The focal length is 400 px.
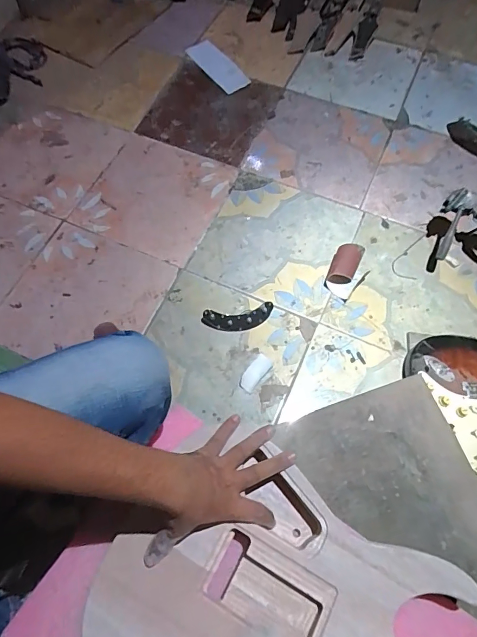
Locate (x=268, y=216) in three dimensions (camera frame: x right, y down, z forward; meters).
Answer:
(0.089, -0.302, 1.182)

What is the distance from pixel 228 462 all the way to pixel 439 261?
0.90 m

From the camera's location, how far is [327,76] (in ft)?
4.54

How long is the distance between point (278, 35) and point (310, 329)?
3.653 feet

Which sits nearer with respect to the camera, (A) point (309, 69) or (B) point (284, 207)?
(B) point (284, 207)

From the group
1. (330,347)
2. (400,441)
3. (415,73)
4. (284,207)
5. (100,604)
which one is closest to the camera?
(100,604)

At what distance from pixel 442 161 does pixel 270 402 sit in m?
0.92

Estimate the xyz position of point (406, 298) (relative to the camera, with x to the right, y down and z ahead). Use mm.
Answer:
(452, -55, 1070)

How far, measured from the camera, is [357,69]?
1390mm

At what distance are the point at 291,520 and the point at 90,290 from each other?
84.0cm

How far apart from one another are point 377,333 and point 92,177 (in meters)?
0.97

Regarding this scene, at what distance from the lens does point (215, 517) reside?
0.43m

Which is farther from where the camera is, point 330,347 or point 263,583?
point 330,347

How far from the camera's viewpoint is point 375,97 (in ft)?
4.38

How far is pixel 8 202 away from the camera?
1.22 meters

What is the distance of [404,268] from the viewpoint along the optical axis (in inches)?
43.24

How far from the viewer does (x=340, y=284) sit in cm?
107.8

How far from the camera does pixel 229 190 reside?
1220 millimetres

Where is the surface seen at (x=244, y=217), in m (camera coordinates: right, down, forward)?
(0.019, -0.299, 1.182)

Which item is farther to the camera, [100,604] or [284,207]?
[284,207]

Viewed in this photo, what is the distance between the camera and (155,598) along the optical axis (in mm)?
438

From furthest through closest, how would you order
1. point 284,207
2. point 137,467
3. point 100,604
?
point 284,207 > point 100,604 > point 137,467

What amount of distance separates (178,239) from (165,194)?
17.7 centimetres
